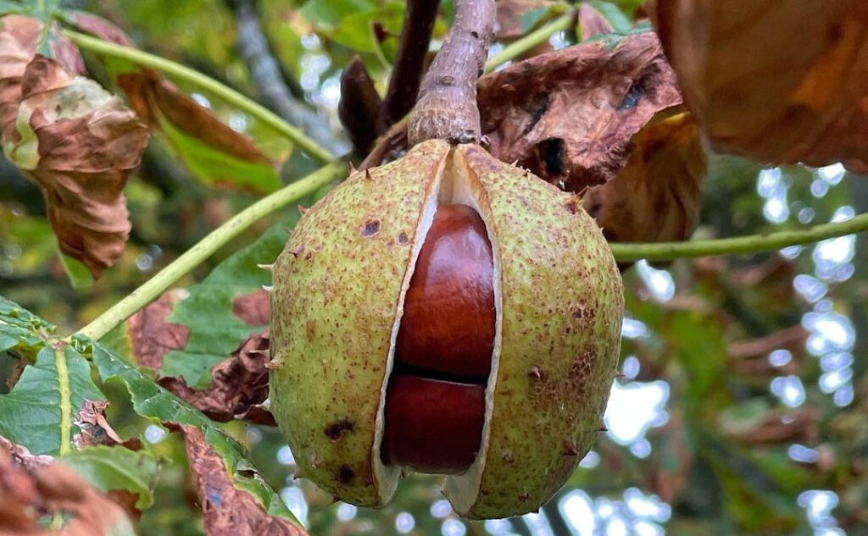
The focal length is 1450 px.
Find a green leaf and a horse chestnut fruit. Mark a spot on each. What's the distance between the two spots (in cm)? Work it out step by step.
Green leaf: at (186, 416), depth ~ 22.4 cm
Horse chestnut fruit: at (444, 332), depth ~ 22.0 cm
Gap across the image ~ 4.2 cm
Depth gap = 22.4 - 22.0 = 0.4 cm
Distance = sqrt(gap across the image**2 + depth gap**2) = sqrt(4.2**2 + 0.4**2) = 4.2 cm
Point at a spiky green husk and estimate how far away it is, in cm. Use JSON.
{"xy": [542, 337], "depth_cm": 21.6}
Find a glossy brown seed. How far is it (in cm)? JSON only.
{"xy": [450, 298], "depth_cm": 22.1}
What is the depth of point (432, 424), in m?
0.22
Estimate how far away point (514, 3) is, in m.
0.33
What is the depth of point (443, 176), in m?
0.24
